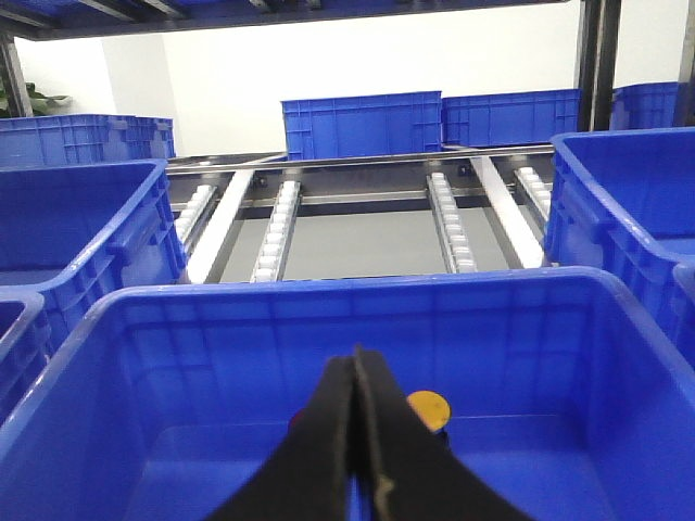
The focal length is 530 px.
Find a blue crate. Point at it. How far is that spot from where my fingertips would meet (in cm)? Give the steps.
Where the fingertips would meet: at (357, 394), depth ≈ 11.7 cm
Blue crate: at (389, 124), depth ≈ 146.7 cm
Forward = object depth - fingertip depth = 146.7 - 11.7 = 135.0 cm
Right of the fingertips ≈ 12.1 cm
Down from the fingertips ≈ -37.2 cm
Straight-line distance = sqrt(forward^2 + right^2 + down^2) = sqrt(135.0^2 + 12.1^2 + (-37.2)^2) = 140.6 cm
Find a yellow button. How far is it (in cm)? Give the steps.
Location: (430, 406)
Opposite edges: (418, 390), (445, 425)
Size in the image = sqrt((445 - 418)^2 + (425 - 390)^2) = 44 px
Real size ≈ 3.6 cm
Depth = focal length * real size / size in the image = 530 * 3.6 / 44 = 43.4 cm
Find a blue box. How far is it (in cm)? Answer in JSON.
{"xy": [519, 118], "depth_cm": 181.3}
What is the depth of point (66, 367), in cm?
38.9
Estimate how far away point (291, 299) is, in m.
0.455
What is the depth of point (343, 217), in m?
1.129
